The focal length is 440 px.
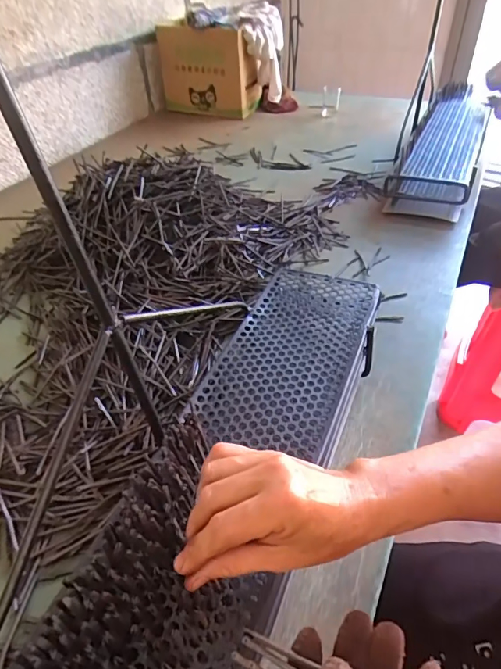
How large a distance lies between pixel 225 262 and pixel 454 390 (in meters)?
0.82

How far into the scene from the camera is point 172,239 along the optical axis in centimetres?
74.0

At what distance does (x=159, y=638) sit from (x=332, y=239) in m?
0.70

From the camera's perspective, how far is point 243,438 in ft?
1.36

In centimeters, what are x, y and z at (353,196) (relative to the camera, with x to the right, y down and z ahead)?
(23.1, -30.8, 97.3)

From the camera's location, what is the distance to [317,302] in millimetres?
553

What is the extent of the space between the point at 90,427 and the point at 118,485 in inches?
3.81

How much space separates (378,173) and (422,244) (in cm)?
35.2

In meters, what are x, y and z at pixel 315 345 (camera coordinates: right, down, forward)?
(0.074, 0.013, 0.494)

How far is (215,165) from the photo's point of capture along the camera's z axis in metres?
1.16

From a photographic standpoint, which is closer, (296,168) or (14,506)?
(14,506)

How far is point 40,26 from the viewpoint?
43.43 inches

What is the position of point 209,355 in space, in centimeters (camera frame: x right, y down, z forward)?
(-5.7, 3.0, 60.9)

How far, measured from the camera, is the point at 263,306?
1.826 feet

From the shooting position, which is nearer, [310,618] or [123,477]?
[310,618]

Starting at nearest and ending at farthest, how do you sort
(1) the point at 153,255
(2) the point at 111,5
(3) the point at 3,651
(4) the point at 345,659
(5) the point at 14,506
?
(4) the point at 345,659 < (3) the point at 3,651 < (5) the point at 14,506 < (1) the point at 153,255 < (2) the point at 111,5

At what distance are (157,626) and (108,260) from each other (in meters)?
0.58

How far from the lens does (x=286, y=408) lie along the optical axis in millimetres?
434

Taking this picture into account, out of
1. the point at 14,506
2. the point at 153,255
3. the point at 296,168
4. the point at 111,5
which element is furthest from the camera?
the point at 111,5

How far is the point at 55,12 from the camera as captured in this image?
1.13 meters

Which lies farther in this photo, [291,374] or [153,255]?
[153,255]

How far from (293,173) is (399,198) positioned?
314mm

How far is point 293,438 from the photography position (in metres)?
0.41
